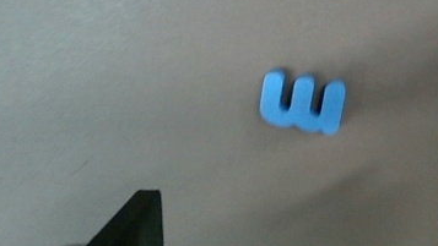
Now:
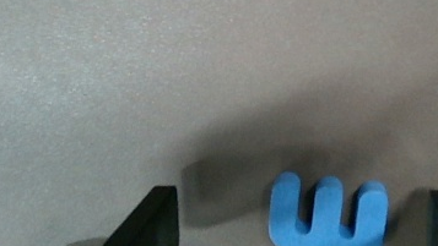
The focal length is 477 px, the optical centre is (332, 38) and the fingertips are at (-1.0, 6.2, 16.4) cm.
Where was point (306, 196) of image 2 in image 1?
[288, 86]
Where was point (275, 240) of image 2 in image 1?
[264, 113]
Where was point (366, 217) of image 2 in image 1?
[329, 103]
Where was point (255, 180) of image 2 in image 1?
[252, 73]
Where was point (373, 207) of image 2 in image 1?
[335, 96]
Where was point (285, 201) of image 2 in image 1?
[273, 87]
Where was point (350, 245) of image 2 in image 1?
[316, 122]
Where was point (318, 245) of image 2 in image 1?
[294, 120]
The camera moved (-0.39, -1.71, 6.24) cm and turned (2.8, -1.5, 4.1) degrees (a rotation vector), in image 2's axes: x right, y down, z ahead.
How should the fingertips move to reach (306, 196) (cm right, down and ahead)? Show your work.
In image 1: (288, 86)
Lens distortion: small
Without the rotation = (288, 86) rotated by (-2.8, 1.5, -4.1) degrees = (305, 112)
Shift in y = 112 - 196 = -84 px
Pixels from centre = 112 - 38 = 74 px
Depth = (focal length * move down - pixels from centre * move ahead) / shift = (477 * (-1.71) - 74 * 6.24) / (-84) = (-815.67 - 461.76) / (-84) = -1277.43 / (-84) = 15.2 cm
Right of the camera = (x - centre x) * depth / focal length = (306 - 332) * 15.2 / 477 = -0.8 cm
Down from the camera = (y - centre y) * depth / focal length = (196 - 38) * 15.2 / 477 = 5.0 cm
Offset = (right, down, depth) - fingertips = (-0.8, 5.0, 15.2) - (-1.0, 6.2, 16.4) = (0.2, -1.2, -1.2) cm
Would the fingertips close on that exact spot? maybe
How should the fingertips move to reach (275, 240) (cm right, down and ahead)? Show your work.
In image 1: (264, 113)
Lens distortion: small
Without the rotation = (264, 113) rotated by (-2.8, 1.5, -4.1) degrees = (283, 141)
Shift in y = 141 - 240 = -99 px
Pixels from centre = 141 - 38 = 103 px
Depth = (focal length * move down - pixels from centre * move ahead) / shift = (477 * (-1.71) - 103 * 6.24) / (-99) = (-815.67 - 642.72) / (-99) = -1458.39 / (-99) = 14.7 cm
Right of the camera = (x - centre x) * depth / focal length = (275 - 332) * 14.7 / 477 = -1.8 cm
Down from the camera = (y - centre y) * depth / focal length = (240 - 38) * 14.7 / 477 = 6.2 cm
Offset = (right, down, depth) - fingertips = (-1.8, 6.2, 14.7) - (-1.0, 6.2, 16.4) = (-0.8, 0.0, -1.7) cm
Would the fingertips close on that exact spot? yes
